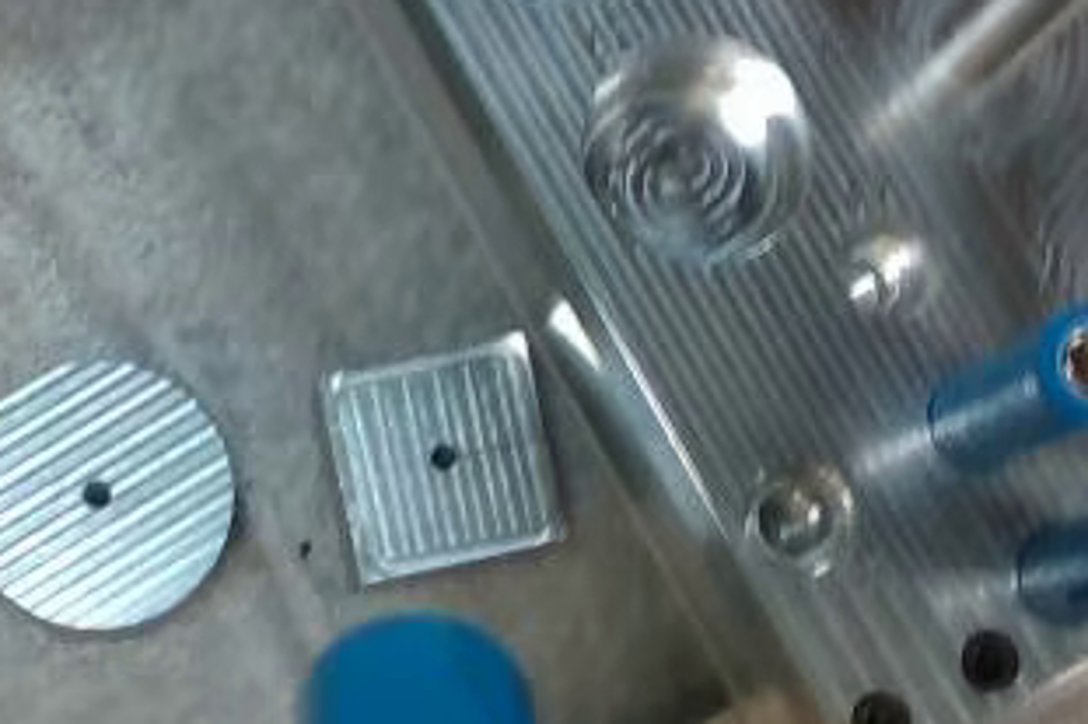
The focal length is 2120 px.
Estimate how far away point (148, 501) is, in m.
0.388
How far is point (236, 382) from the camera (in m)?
0.420
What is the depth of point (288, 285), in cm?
42.3
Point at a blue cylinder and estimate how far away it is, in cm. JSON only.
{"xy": [1075, 372], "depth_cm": 33.3}
